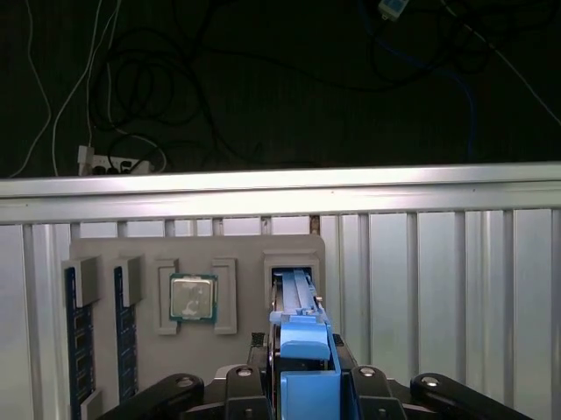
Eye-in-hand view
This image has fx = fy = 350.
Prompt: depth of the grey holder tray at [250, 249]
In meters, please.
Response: 0.277 m

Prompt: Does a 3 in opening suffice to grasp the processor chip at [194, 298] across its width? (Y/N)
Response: Y

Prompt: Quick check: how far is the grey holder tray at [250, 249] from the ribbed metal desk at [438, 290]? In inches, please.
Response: 6.3 in

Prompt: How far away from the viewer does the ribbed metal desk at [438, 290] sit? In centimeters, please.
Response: 28.5 cm

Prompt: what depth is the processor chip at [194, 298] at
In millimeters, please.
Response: 267 mm

